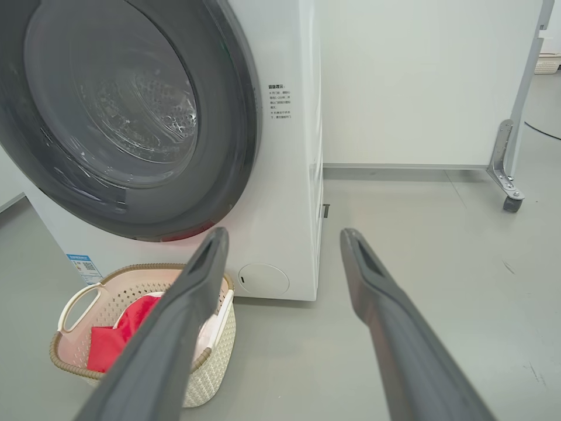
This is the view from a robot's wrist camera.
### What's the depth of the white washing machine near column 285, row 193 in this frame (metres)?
0.464 metres.

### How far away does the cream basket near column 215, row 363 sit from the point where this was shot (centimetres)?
43.0 centimetres.

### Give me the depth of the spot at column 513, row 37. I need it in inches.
30.2 inches.

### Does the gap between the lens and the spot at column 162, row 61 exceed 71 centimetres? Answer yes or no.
No.

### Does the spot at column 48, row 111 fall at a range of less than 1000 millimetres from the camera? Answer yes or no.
Yes.

